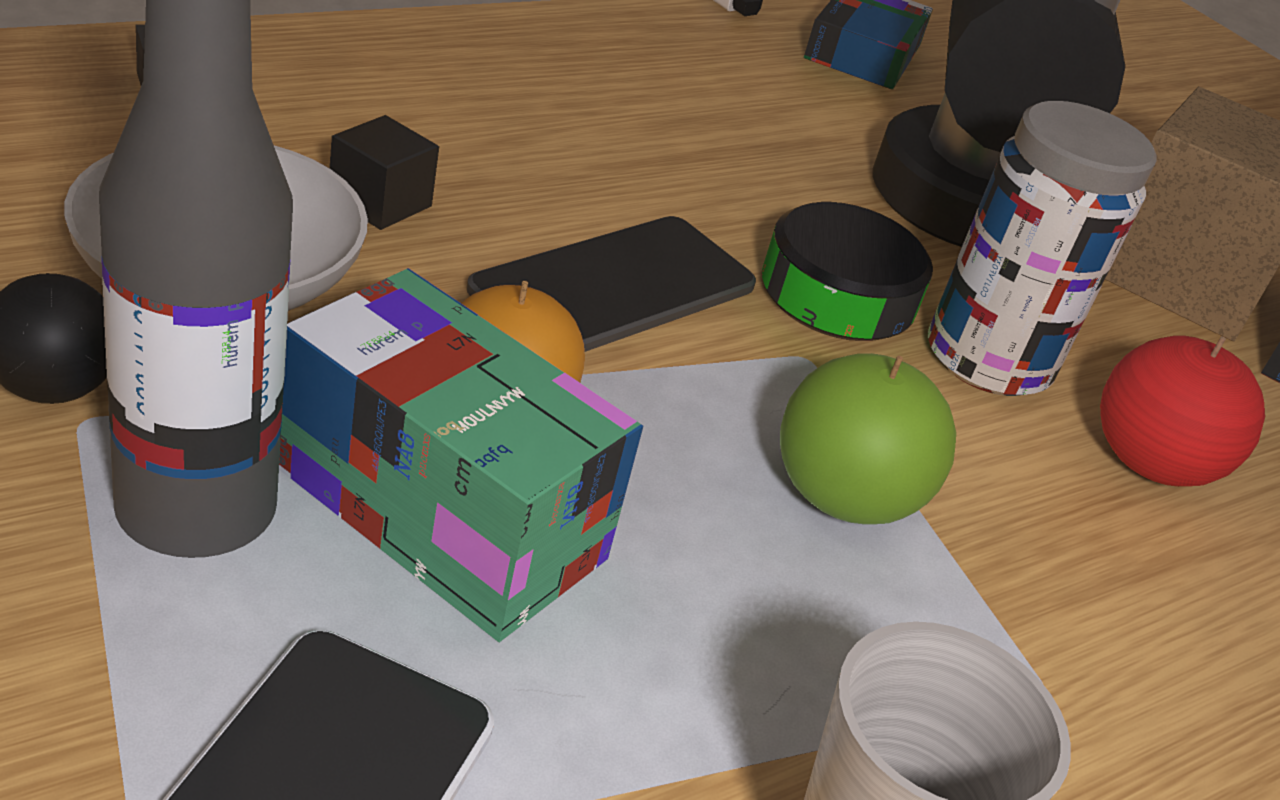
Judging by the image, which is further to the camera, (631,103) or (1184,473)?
(631,103)

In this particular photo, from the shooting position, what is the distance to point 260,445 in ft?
1.64

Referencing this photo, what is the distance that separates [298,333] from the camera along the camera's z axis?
1.678 feet

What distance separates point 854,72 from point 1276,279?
0.31 m

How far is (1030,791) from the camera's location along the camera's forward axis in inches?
15.72

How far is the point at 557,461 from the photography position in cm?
48.6

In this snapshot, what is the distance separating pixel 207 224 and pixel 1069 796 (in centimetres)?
36.2

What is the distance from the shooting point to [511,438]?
19.31 inches

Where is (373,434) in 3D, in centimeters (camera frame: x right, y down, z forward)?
(-9.7, 1.3, 50.6)

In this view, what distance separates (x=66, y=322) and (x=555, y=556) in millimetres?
208

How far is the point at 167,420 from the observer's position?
0.47 m

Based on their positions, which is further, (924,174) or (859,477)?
(924,174)

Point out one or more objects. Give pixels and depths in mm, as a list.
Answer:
- box [454, 448]: 481 mm

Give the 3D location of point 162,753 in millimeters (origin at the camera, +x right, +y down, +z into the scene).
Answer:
(-154, 114, 449)

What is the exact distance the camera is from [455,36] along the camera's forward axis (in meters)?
0.89

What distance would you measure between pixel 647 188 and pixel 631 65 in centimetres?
15.4

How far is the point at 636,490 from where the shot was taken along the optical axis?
591 millimetres
